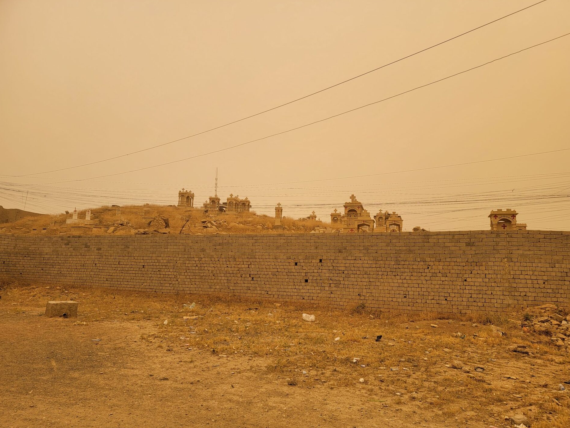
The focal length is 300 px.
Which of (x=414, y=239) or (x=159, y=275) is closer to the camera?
(x=414, y=239)

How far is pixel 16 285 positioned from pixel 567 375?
22073 mm

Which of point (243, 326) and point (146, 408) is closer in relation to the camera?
point (146, 408)

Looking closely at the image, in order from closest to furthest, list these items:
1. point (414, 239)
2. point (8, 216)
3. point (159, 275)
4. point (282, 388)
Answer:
1. point (282, 388)
2. point (414, 239)
3. point (159, 275)
4. point (8, 216)

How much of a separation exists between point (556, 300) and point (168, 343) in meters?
11.2

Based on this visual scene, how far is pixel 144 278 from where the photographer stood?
1494cm

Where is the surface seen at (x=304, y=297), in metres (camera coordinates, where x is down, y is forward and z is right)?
(3.38, 12.30, 0.80)

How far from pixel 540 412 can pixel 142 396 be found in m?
5.60

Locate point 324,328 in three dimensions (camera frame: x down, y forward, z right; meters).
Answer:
(3.50, 9.29, 1.21)

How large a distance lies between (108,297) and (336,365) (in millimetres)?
12325

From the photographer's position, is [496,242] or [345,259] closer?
[496,242]

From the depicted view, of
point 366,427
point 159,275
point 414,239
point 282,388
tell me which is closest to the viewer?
point 366,427

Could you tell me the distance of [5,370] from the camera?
17.4 ft

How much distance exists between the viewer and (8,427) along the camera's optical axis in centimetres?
353

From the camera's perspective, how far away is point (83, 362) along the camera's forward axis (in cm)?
592

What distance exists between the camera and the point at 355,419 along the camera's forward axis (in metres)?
3.98

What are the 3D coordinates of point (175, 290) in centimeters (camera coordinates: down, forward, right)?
(362, 1431, -514)

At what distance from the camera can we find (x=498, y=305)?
31.8ft

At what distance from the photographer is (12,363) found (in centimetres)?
571

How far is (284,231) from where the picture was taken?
30803 millimetres

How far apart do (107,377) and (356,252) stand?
29.3ft

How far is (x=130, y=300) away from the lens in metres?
13.5

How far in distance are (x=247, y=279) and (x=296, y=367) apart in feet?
24.9
